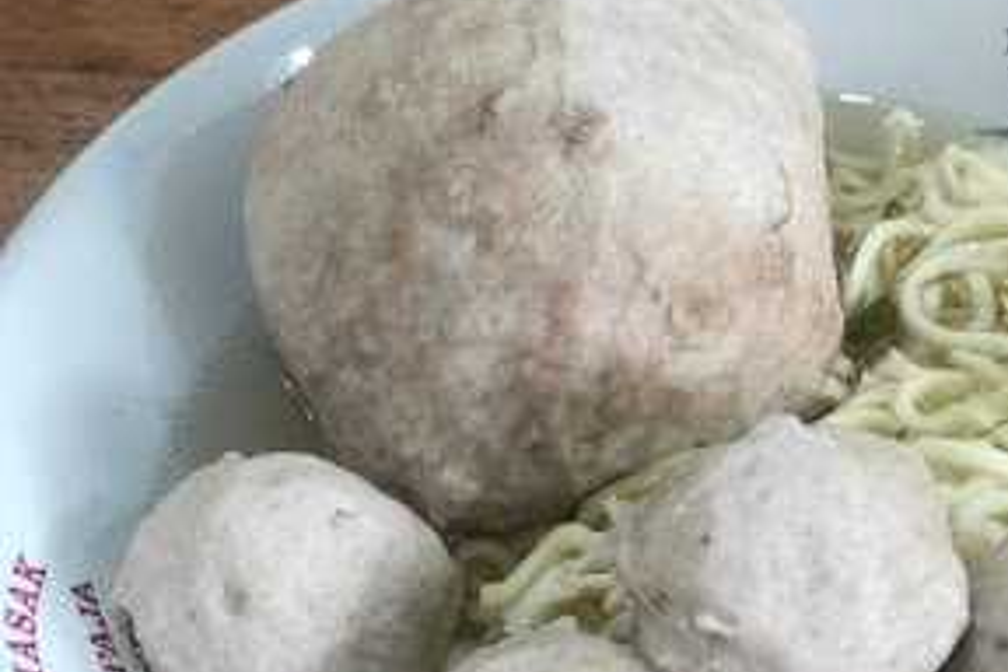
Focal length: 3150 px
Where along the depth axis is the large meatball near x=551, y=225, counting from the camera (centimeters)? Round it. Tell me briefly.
39 cm or so.
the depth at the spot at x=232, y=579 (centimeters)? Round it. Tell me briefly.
The spot at x=232, y=579 sits about 38 cm away.
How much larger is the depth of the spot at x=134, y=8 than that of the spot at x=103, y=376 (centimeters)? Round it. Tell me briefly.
Around 12 cm deeper.
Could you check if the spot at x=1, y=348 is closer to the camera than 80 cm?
yes
